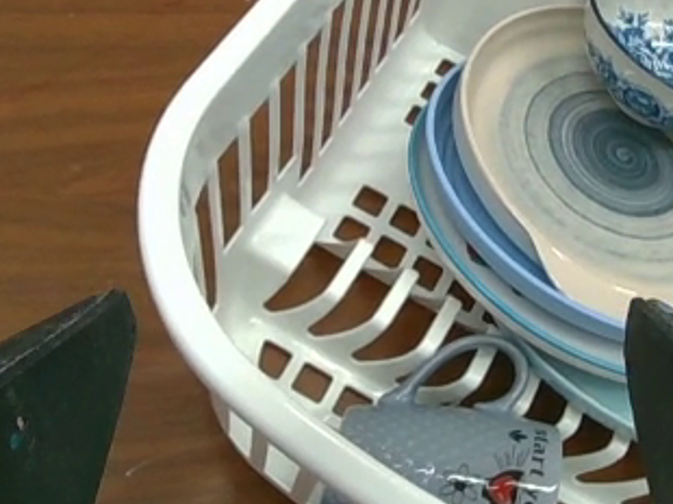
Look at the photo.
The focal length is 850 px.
Query: Estimate the distance that separates the spot at column 333, row 342 and the grey mug @ column 465, row 444.
Result: The 3D distance between the spot at column 333, row 342 and the grey mug @ column 465, row 444 comes to 9.1 cm.
Query: Estimate the distance that separates the spot at column 389, row 14 and the spot at column 83, row 468.
Result: The 3D distance between the spot at column 389, row 14 and the spot at column 83, row 468 comes to 35.8 cm.
Query: Estimate the distance that separates the spot at column 261, row 335 and the spot at column 189, row 261.
Result: The 3D distance between the spot at column 261, row 335 and the spot at column 189, row 261 comes to 15.4 cm.
Query: Estimate the distance that separates the spot at column 352, row 1 and the spot at column 376, row 481.
Result: The 3D distance between the spot at column 352, row 1 and the spot at column 376, row 481 comes to 21.3 cm.
Query: Which is nearer to the camera, would you say: the spot at column 376, row 481 or the grey mug @ column 465, row 444?
Result: Out of the spot at column 376, row 481 and the grey mug @ column 465, row 444, closest to the camera is the spot at column 376, row 481.
Query: Is the separation between the spot at column 189, row 261 and the camera under 20 cm?
Result: No.
